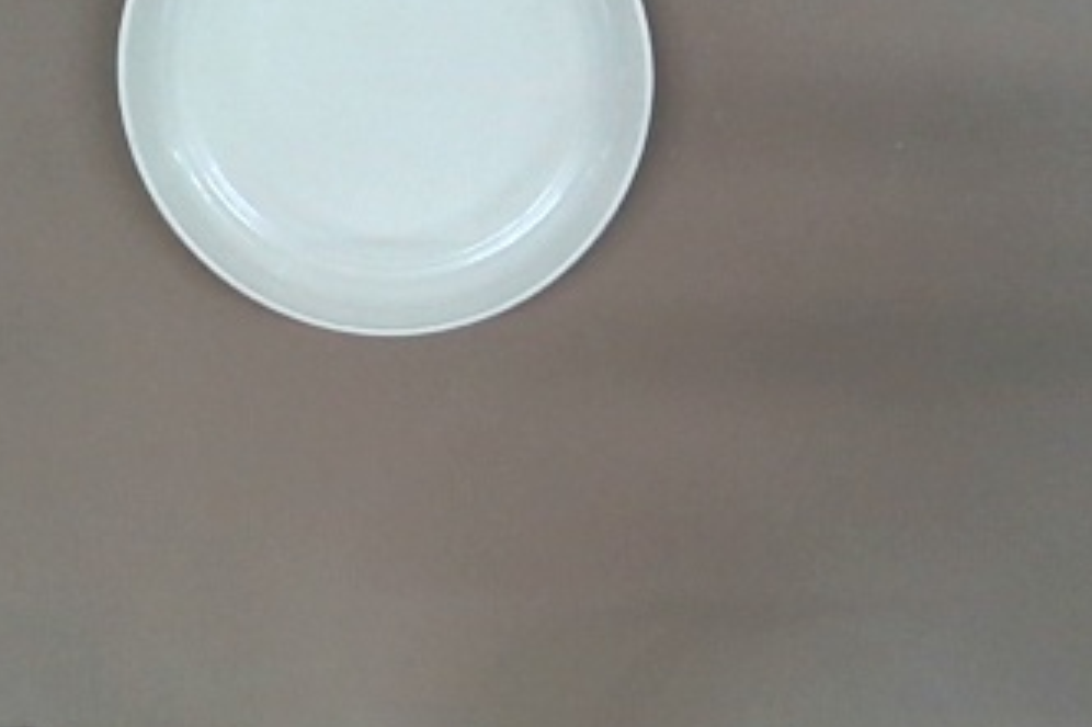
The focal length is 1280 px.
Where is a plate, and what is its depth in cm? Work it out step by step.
Pixel: (386, 54)
Edge pixels: (120, 72), (649, 72)
Apparent size = 649 − 120 = 529 px
Real size ≈ 19.6 cm
Depth = focal length × real size / apparent size = 1280 × 19.6 / 529 = 47.4 cm
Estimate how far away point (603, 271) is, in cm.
53.1
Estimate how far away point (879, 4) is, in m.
0.50
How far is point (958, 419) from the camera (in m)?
0.57
